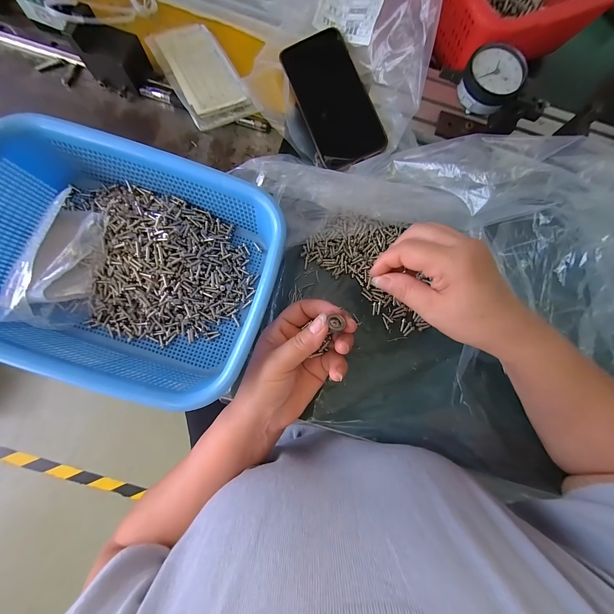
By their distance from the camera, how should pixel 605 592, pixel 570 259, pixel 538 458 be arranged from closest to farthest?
pixel 605 592 < pixel 570 259 < pixel 538 458

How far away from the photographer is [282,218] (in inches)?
9.50

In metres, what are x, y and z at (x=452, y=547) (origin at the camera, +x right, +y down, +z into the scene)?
(0.088, 0.145, 0.162)

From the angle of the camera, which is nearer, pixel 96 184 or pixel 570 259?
pixel 570 259

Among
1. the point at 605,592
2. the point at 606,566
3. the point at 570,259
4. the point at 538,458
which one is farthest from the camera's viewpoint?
the point at 538,458

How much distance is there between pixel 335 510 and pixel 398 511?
1.71 inches

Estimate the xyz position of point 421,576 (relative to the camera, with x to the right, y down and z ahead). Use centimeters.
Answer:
(6.4, 15.0, 15.0)

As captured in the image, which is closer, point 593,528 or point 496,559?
point 496,559

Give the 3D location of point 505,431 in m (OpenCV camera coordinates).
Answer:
(0.212, 0.133, 0.288)

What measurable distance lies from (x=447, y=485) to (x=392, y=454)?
45mm

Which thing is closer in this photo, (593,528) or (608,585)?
(608,585)

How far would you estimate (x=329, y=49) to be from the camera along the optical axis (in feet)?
1.037

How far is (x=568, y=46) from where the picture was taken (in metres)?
0.449

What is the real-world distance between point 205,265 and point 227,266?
2.2 cm

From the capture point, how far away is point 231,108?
0.966ft

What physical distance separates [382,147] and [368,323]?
0.654 feet

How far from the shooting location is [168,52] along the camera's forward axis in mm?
305

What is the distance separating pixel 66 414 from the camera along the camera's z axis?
972 millimetres

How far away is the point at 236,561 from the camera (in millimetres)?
169

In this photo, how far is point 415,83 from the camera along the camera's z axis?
29.5 centimetres

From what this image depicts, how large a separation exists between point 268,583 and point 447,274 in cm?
22.9

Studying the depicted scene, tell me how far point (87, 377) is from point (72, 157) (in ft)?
0.739

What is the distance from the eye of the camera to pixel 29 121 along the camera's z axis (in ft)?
0.779
